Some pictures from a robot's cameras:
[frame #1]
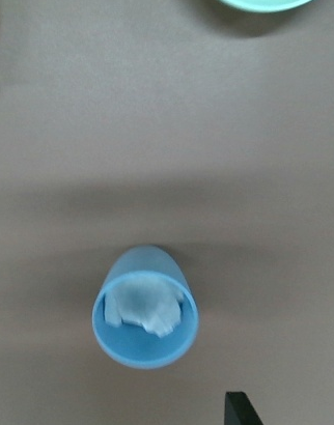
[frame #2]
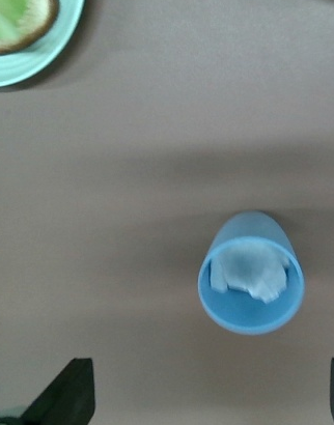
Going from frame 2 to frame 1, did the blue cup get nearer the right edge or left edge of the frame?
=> left edge
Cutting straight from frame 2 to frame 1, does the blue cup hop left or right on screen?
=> left
